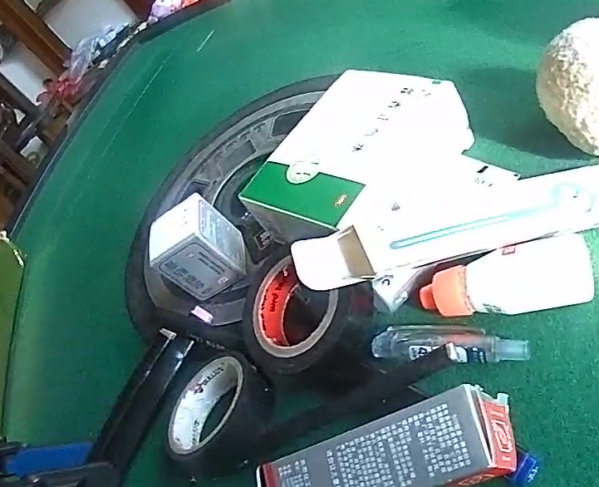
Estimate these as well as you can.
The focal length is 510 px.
Point [17, 56] and point [479, 313]: which one is nearer to the camera? I'd say point [479, 313].
Tell me the distance between the camera and point [368, 158]. In centimetres, please. It's roughly 23cm from the lens.
What's nearer the camera in this picture, point [328, 179] or point [70, 41]? That would be point [328, 179].
